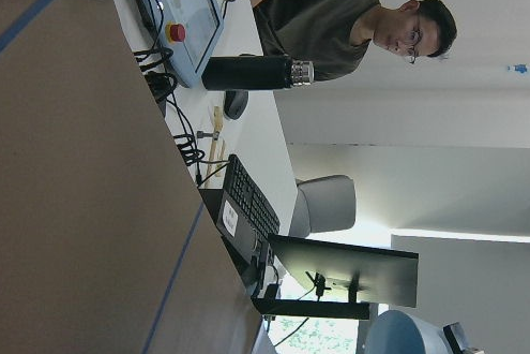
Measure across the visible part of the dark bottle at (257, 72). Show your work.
True size ~ 6.8 cm
Endpoints: (257, 55), (258, 89)
Size in the image = sqrt((258 - 257)**2 + (89 - 55)**2) = 34 px
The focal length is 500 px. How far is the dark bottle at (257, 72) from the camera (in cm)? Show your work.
Depth = focal length * true size / size in the image = 500 * 6.8 / 34 = 100.0 cm
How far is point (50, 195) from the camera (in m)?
0.475
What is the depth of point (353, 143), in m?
2.447
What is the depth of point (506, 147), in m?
2.306
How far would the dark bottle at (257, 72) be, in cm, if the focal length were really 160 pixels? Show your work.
Depth = focal length * true size / size in the image = 160 * 6.8 / 34 = 32.0 cm
